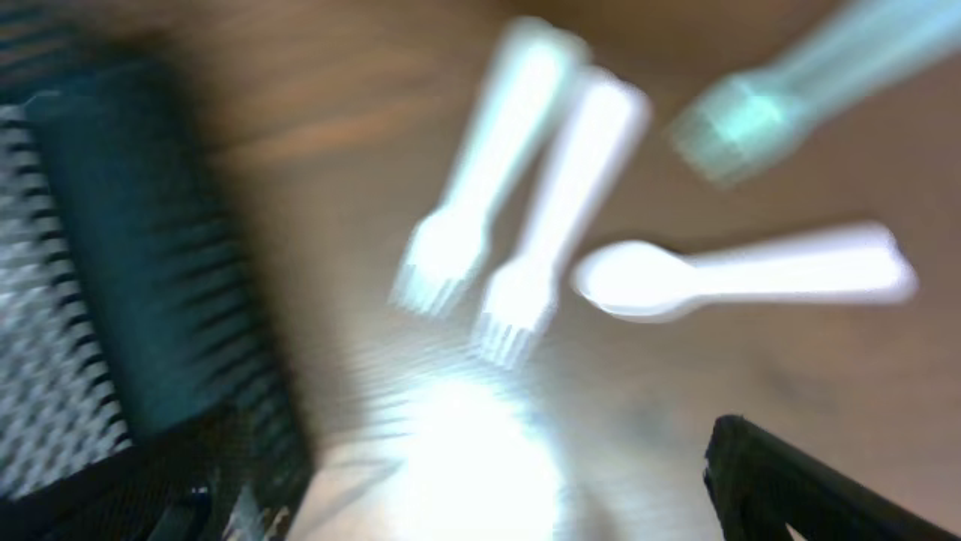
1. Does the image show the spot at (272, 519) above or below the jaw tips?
In the image, the spot at (272, 519) is below the jaw tips.
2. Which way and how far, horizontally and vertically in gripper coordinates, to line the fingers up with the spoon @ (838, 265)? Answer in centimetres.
The sideways and vertical offset from the gripper's axis to the spoon @ (838, 265) is 18.7 cm right and 3.1 cm down.
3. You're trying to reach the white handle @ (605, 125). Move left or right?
Right for the white handle @ (605, 125).
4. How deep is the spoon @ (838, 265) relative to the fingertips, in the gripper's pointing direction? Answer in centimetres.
That'd be 15.8 cm.
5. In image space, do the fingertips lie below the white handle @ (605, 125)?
Yes.
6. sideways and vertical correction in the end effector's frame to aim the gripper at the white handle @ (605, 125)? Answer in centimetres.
It's 6.5 cm right and 3.5 cm up in the gripper's frame.
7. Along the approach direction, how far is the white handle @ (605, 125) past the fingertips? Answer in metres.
I'd say 0.184 m.
